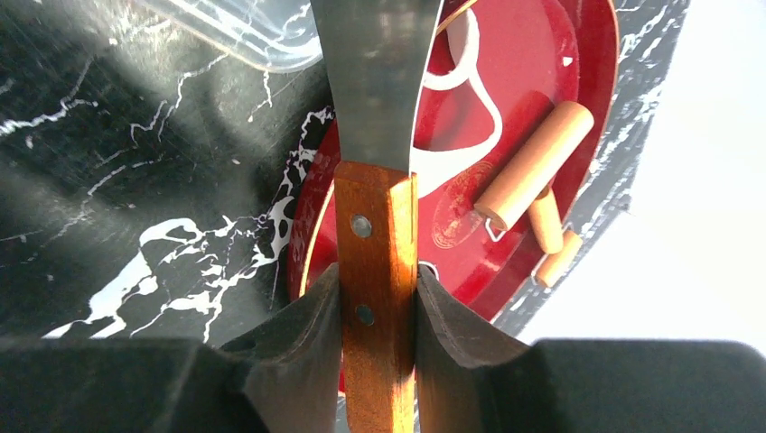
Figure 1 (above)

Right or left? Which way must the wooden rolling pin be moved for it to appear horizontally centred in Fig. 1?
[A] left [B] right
[A]
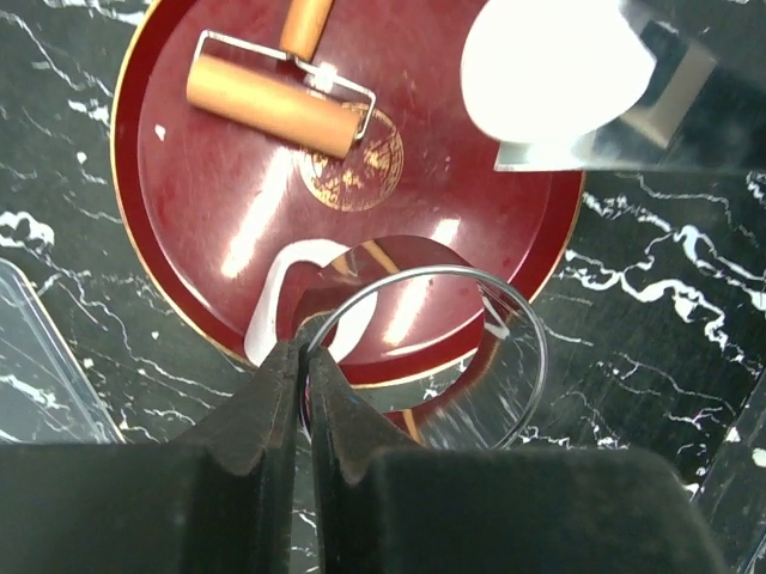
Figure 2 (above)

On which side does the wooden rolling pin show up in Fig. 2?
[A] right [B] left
[B]
